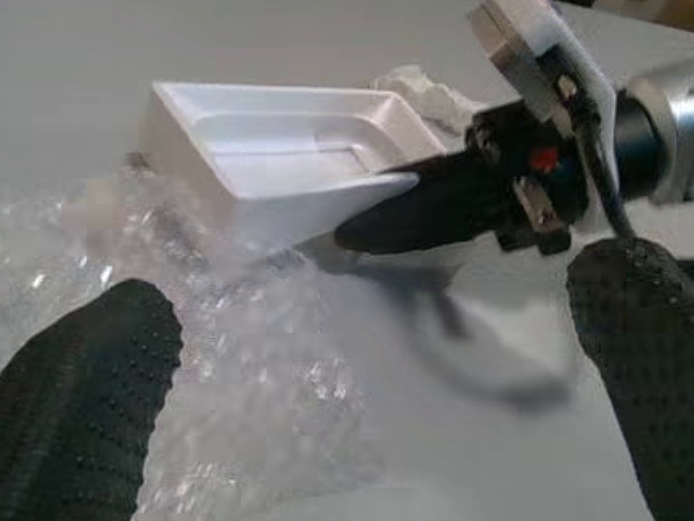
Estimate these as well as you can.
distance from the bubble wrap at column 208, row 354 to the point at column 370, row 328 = 7.6 centimeters
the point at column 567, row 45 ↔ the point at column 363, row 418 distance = 15.1 centimeters
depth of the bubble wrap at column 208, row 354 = 21.5 centimeters
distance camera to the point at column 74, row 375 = 7.0 centimeters
